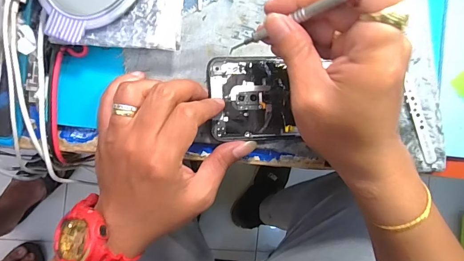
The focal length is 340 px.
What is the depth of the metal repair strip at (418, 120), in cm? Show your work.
Opposite edges: (405, 77), (432, 164)
Physical size ≈ 8.5 cm
Size in the image = √((432 − 405)² + (164 − 77)²) = 91 px
Distance = focal length × physical size ÷ size in the image = 340 × 8.5 ÷ 91 = 31.8 cm
